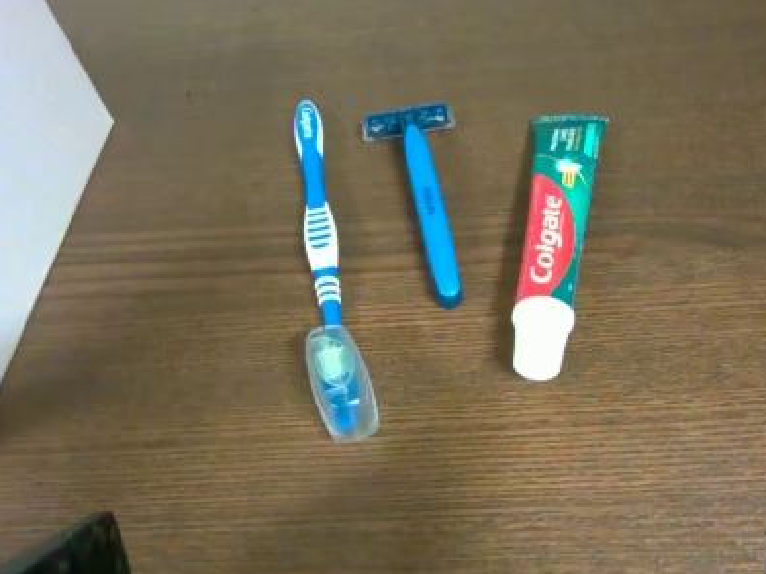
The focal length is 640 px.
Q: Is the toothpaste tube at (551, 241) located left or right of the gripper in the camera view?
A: right
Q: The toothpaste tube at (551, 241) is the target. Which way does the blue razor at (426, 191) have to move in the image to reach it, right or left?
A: right
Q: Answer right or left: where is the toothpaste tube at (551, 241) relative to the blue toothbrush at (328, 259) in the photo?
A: right
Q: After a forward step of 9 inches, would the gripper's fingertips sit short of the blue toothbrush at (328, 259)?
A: no
